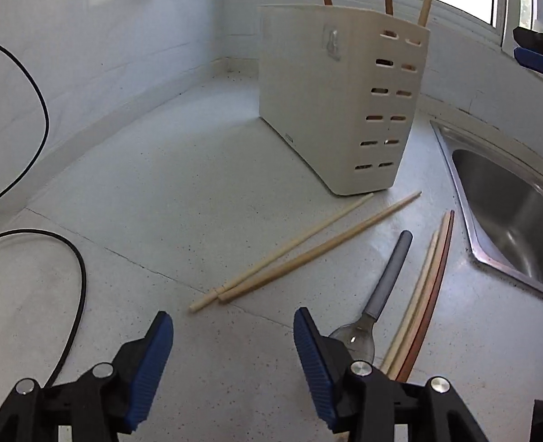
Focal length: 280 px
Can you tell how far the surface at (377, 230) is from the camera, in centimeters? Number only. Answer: 22.9
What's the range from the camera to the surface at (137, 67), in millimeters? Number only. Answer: 365
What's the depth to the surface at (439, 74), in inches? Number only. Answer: 18.0
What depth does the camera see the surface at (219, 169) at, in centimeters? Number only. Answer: 28.1
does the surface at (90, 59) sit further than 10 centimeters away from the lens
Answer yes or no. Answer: yes
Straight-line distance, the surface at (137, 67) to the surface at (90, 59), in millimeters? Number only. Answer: 99
